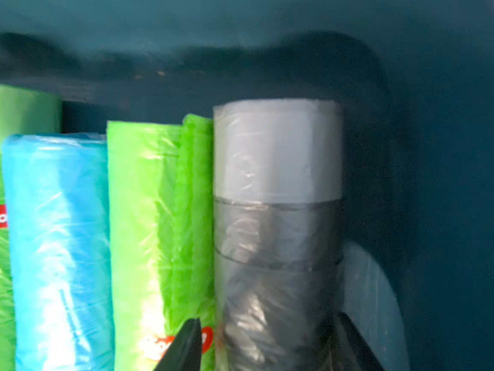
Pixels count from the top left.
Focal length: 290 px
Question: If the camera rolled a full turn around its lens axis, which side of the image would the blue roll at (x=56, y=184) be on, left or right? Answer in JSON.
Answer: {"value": "left"}

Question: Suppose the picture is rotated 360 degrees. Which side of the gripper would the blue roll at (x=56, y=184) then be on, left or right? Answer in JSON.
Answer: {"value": "left"}

